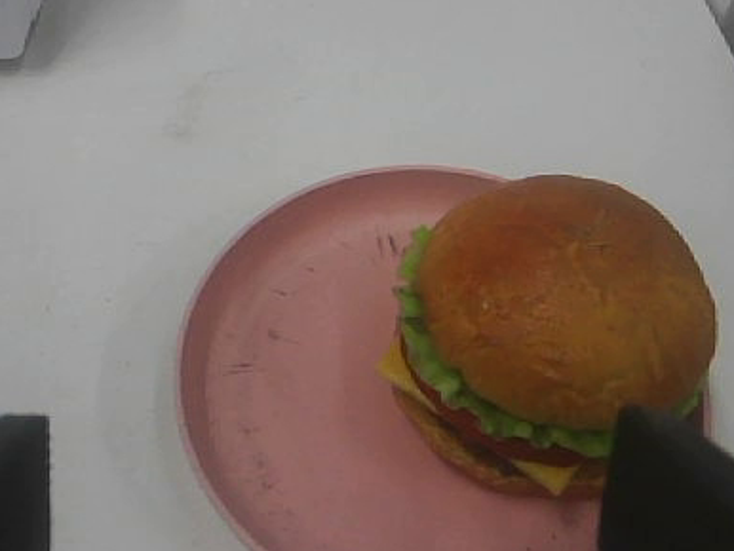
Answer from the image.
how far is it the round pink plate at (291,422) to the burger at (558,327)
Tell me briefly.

approx 124 mm

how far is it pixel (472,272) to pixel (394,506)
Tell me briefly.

approx 100 mm

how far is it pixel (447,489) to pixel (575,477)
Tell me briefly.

approx 51 mm

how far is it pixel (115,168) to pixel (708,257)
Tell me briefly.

approx 289 mm

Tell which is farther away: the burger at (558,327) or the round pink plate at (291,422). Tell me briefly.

The farther one is the round pink plate.

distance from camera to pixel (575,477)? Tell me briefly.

338 mm or so.

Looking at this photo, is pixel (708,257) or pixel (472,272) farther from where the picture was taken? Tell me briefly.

Pixel (708,257) lies farther out.

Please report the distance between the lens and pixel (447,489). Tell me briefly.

I'd say 366 mm.

